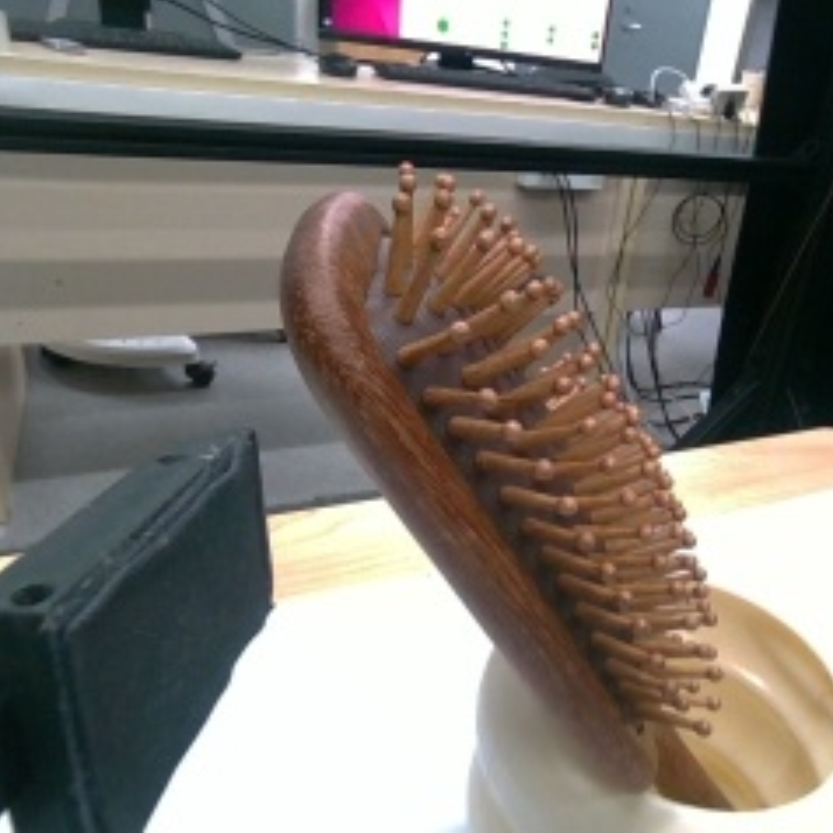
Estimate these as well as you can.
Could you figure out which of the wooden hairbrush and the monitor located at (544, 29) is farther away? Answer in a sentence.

Checking the wooden hairbrush against the monitor located at (544, 29), the farther from the camera turns out to be the monitor.

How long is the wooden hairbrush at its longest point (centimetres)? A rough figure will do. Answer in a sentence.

A ruler laid along the wooden hairbrush would read about 11 centimeters.

